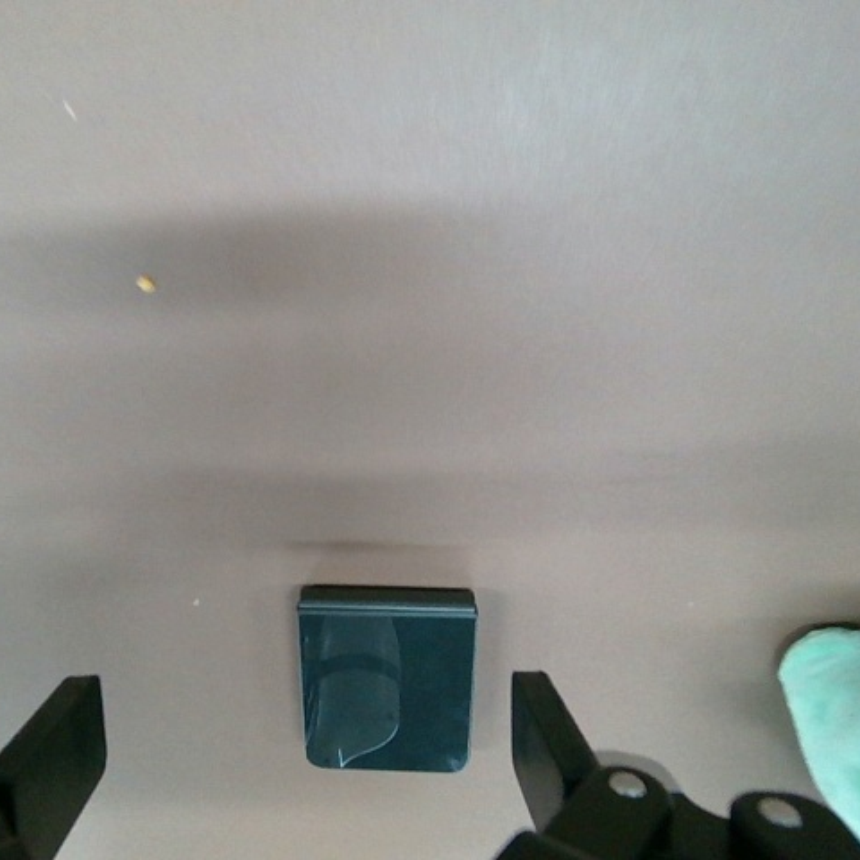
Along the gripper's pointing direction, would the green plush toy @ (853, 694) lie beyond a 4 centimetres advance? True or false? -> True.
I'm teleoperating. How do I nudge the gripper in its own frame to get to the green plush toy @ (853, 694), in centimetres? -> Right by 18.4 centimetres / down by 3.8 centimetres / forward by 6.7 centimetres.
